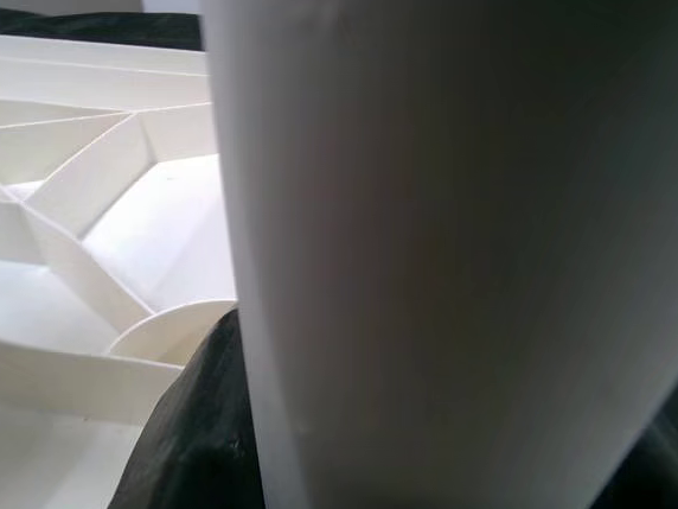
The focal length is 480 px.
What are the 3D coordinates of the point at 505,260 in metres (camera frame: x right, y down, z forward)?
(0.017, 0.001, 0.049)

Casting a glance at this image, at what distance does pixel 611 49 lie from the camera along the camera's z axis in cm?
4.3

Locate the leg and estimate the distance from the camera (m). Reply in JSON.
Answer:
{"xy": [433, 246], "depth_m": 0.049}

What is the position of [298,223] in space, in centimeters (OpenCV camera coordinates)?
(-0.5, -0.3, 5.4)

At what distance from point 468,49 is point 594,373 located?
3.9 centimetres

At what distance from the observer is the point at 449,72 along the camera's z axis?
4.4 cm

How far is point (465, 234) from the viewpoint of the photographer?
48 mm

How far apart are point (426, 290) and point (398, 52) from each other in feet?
0.078

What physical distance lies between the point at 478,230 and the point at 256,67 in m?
0.030

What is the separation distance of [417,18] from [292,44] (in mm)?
13

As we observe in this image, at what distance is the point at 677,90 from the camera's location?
0.044m

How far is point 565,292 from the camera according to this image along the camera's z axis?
0.050 m

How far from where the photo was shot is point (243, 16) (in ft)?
0.171

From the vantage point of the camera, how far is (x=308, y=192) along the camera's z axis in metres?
0.052

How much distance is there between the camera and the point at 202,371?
6.5 centimetres
